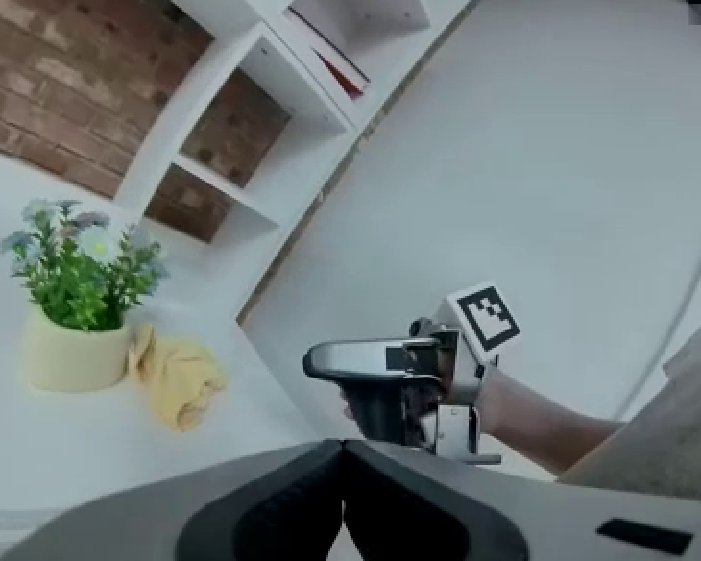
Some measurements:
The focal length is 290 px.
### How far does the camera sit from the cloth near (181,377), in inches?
12.8 inches.

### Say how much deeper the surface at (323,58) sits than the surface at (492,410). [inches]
9.9 inches.

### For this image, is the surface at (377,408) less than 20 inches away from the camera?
Yes.

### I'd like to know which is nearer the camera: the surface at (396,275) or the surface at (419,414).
The surface at (419,414).

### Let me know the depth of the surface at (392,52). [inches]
23.7 inches.

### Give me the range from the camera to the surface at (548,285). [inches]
24.8 inches.

